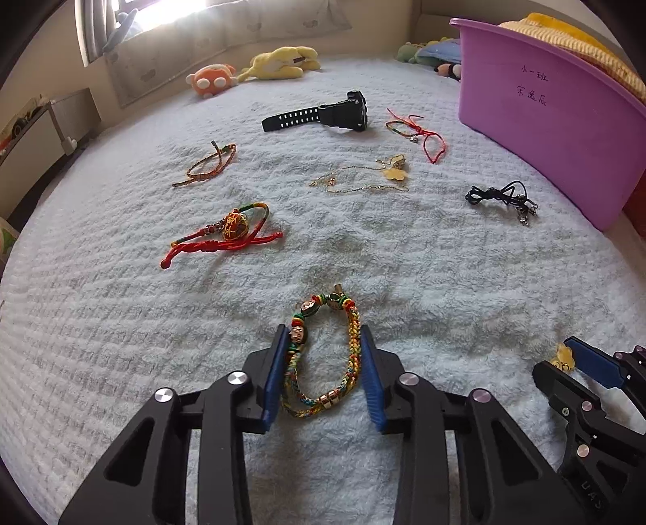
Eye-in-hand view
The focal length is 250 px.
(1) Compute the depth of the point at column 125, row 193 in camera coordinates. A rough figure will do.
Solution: Approx. 229 mm
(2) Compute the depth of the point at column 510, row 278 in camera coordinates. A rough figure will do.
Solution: Approx. 130 mm
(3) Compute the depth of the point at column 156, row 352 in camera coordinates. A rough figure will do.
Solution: Approx. 113 mm
